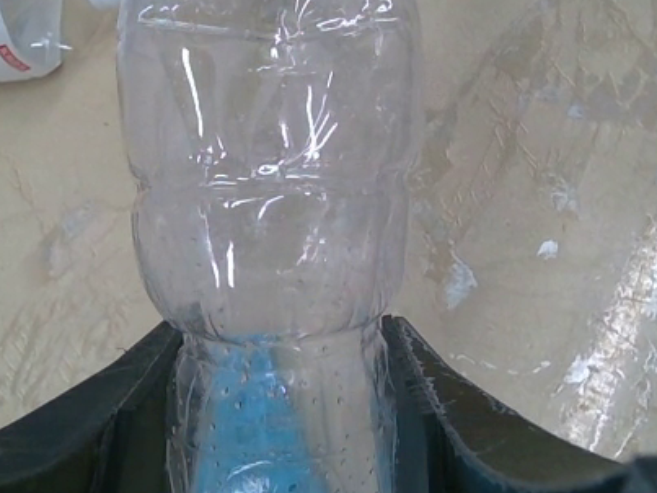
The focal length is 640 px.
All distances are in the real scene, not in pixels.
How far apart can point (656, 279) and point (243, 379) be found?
0.266 metres

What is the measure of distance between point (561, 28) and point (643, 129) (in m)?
0.071

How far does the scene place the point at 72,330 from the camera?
13.15 inches

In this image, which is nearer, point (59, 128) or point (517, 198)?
point (517, 198)

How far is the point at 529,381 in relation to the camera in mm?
299

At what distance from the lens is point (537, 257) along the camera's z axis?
31.3 centimetres

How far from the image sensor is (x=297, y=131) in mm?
97

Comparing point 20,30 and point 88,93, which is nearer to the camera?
point 20,30

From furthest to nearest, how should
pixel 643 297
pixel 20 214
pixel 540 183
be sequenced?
1. pixel 20 214
2. pixel 540 183
3. pixel 643 297

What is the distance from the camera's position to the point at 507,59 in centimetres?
34.2

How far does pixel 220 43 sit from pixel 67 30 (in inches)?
13.04

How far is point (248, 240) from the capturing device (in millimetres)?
96

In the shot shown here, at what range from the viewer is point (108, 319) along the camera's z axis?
1.093 ft

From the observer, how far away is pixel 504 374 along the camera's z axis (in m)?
0.301

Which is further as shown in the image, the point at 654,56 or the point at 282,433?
the point at 654,56

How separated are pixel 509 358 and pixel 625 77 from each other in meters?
0.161

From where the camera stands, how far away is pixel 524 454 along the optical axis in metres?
0.073

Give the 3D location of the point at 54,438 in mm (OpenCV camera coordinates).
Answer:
(-34, 24, 80)

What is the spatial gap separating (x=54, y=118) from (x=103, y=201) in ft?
0.214

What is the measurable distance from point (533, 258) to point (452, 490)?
0.261 m

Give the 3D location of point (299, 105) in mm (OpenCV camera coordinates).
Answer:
(-5, -22, 98)

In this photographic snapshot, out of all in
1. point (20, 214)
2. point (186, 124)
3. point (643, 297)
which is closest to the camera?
point (186, 124)

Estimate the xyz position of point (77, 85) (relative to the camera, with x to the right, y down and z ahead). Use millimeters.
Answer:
(-150, -96, 374)
